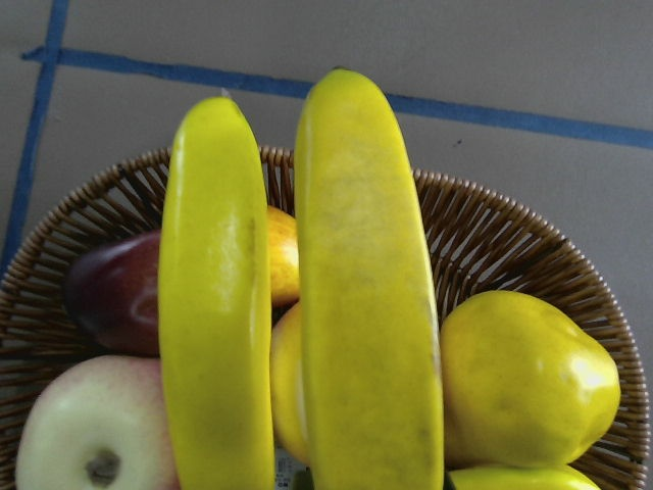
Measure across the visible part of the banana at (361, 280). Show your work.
Physical span ≈ 3.3 cm
Edges: (300, 283), (430, 277)
Apparent span = √((430 − 300)² + (283 − 277)²) = 130 px
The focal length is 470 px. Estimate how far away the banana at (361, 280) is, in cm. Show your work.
Distance = focal length × physical span ÷ apparent span = 470 × 3.3 ÷ 130 = 11.9 cm
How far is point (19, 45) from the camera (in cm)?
27.8
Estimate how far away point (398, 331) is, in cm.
11.2
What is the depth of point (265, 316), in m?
0.173
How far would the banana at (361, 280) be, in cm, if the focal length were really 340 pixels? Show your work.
Distance = focal length × physical span ÷ apparent span = 340 × 3.3 ÷ 130 = 8.6 cm
